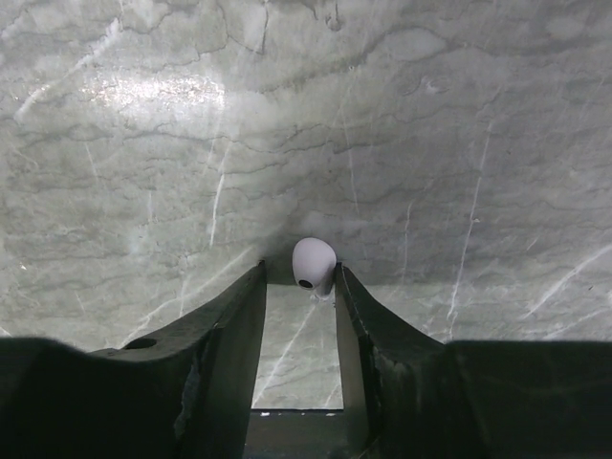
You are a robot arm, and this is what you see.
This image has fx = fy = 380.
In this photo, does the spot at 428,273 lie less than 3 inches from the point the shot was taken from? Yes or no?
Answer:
no
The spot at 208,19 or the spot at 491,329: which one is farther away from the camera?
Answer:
the spot at 491,329
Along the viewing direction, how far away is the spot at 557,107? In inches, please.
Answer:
around 4 inches
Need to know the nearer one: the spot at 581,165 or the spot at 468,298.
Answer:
the spot at 581,165
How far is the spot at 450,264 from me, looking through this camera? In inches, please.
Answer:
around 6 inches
